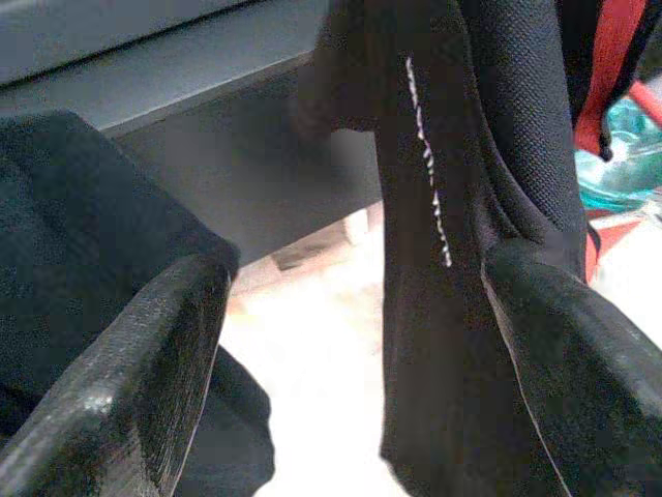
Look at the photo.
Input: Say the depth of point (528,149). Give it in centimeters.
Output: It's about 10.8 centimeters away.
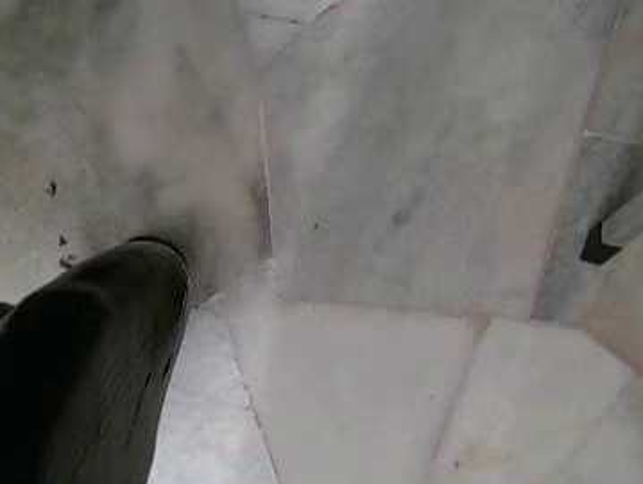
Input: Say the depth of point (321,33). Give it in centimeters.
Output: It's about 61.6 centimeters away.
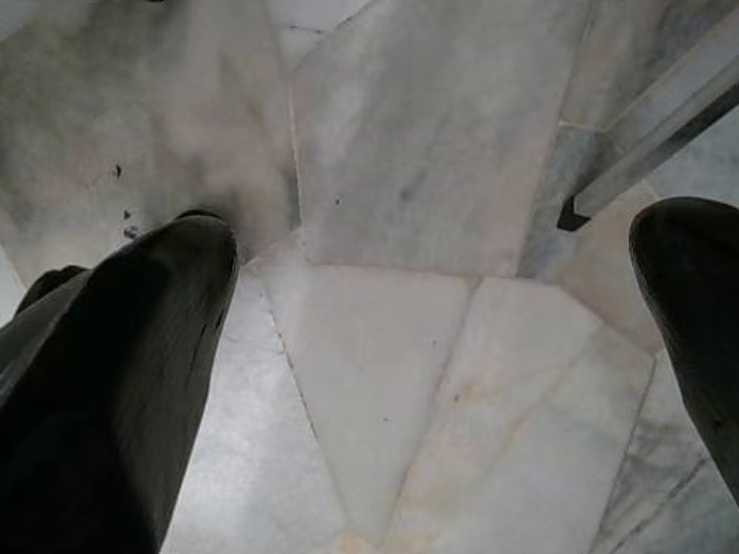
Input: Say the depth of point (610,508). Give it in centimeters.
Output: It's about 75.1 centimeters away.
